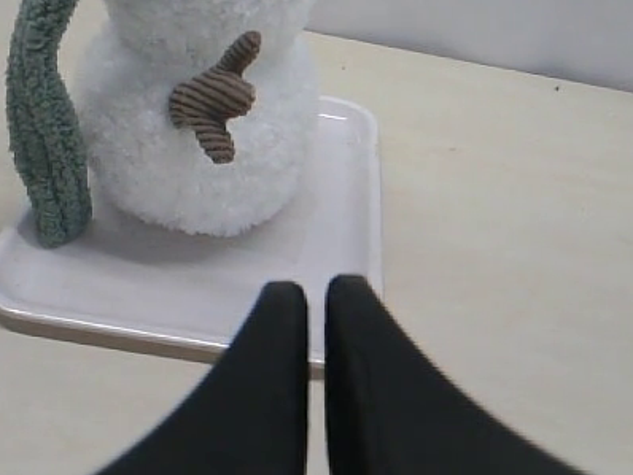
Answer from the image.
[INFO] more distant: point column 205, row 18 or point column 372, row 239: point column 372, row 239
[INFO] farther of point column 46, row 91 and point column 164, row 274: point column 164, row 274
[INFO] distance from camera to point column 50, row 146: 37.1 cm
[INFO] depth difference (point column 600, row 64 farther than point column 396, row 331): 58.6 cm
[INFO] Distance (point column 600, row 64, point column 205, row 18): 45.7 cm
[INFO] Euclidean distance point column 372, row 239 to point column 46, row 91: 19.8 cm
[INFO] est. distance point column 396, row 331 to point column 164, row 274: 32.3 cm
